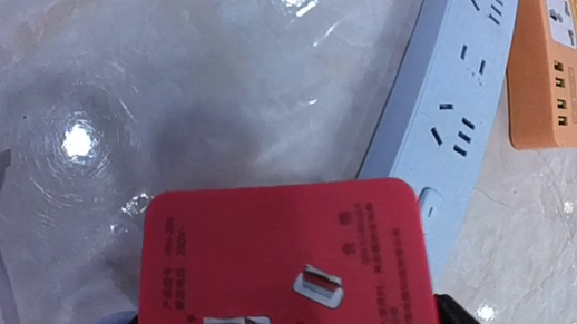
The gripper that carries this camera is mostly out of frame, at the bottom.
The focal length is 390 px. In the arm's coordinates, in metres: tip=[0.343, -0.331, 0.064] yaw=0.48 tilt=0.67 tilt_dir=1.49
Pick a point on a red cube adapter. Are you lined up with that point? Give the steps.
Red cube adapter: pixel (280, 287)
Spot straight below the gripper: (300, 319)
Error right in the picture ~ -0.014 m
Error up in the picture ~ 0.017 m
Picture right, in the arm's axes = (cos(yaw), sin(yaw)) = (cos(0.48), sin(0.48)) = (0.887, 0.462)
Picture up, in the arm's axes = (-sin(yaw), cos(yaw)) = (-0.462, 0.887)
Move = error right * picture right + error up * picture up = -0.014 * (0.887, 0.462) + 0.017 * (-0.462, 0.887) = (-0.020, 0.009) m
New position = tip + move = (0.343, -0.331) + (-0.020, 0.009) = (0.323, -0.322) m
Length of the move = sqrt((-0.020)**2 + 0.009**2) = 0.022 m
Lined up (within 0.02 m)? 0.022 >= 0.02, so no
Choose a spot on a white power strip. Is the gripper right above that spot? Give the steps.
White power strip: pixel (431, 135)
Spot straight below the gripper: (300, 319)
Error right in the picture ~ 0.068 m
Error up in the picture ~ 0.050 m
Picture right, in the arm's axes = (cos(yaw), sin(yaw)) = (cos(0.48), sin(0.48)) = (0.887, 0.462)
Picture up, in the arm's axes = (-sin(yaw), cos(yaw)) = (-0.462, 0.887)
Move = error right * picture right + error up * picture up = 0.068 * (0.887, 0.462) + 0.050 * (-0.462, 0.887) = (0.037, 0.076) m
New position = tip + move = (0.343, -0.331) + (0.037, 0.076) = (0.380, -0.255) m
Length of the move = sqrt(0.037**2 + 0.076**2) = 0.085 m
Lined up (within 0.02 m)? 0.085 >= 0.02, so no
